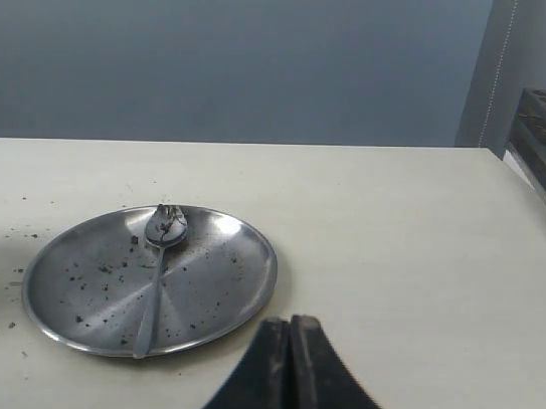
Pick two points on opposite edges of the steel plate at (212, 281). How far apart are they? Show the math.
True size ≈ 19.9 cm
Edge pixels: (23, 302), (275, 260)
Apparent size = √((275 − 23)² + (302 − 260)²) = 255 px
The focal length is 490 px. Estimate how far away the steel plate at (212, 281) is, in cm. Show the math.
Distance from the camera = focal length × true size / apparent size = 490 × 19.9 / 255 = 38.2 cm
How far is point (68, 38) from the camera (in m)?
0.840
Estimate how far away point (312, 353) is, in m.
0.096
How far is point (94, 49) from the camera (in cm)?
85.3
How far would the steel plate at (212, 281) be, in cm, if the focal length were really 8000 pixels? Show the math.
Distance from the camera = focal length × true size / apparent size = 8000 × 19.9 / 255 = 624.3 cm
